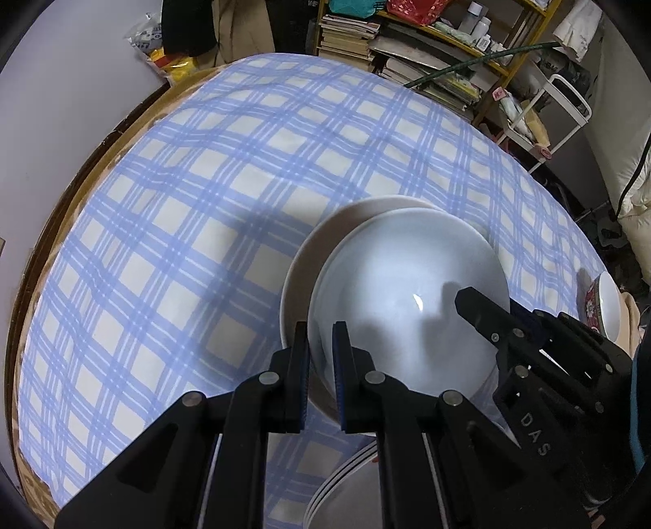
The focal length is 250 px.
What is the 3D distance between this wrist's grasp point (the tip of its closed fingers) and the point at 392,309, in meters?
0.051

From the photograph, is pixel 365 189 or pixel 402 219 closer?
pixel 402 219

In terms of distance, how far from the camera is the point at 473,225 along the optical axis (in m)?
0.213

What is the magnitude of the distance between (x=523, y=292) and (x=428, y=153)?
189 mm

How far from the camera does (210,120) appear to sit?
225mm

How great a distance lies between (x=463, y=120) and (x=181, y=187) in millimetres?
386

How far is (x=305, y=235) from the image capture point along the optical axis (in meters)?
0.188

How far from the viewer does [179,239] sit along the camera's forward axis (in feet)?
0.586

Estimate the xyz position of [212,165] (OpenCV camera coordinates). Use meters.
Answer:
(-0.100, -0.090, 0.200)

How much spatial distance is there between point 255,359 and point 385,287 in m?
0.099

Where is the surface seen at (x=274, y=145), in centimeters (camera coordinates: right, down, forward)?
(-4.4, -11.2, 21.3)

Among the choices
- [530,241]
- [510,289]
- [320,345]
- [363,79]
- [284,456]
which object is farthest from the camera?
[363,79]

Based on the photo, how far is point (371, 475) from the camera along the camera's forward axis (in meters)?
0.139

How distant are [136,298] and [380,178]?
0.238 metres

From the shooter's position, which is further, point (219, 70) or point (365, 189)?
point (219, 70)

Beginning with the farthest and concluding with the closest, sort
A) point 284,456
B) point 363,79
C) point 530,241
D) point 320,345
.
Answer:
point 363,79, point 530,241, point 284,456, point 320,345

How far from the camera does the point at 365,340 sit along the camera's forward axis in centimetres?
14.8

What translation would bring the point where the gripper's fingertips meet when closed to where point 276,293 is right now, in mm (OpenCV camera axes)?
(-32, -15, 44)

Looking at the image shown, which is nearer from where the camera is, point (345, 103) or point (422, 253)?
point (422, 253)

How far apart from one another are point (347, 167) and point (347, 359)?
178mm

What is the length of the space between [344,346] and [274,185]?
0.149 m

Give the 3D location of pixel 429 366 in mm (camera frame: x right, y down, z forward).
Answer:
(68, 65, 142)

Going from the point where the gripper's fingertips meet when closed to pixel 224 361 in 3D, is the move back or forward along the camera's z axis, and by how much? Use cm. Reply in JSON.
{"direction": "forward", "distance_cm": 2.6}

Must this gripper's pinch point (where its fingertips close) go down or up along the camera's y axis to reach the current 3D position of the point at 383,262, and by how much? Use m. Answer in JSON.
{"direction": "up", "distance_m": 0.036}

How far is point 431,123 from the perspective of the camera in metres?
0.263

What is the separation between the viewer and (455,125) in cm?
27.3

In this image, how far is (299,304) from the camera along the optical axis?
14.4cm
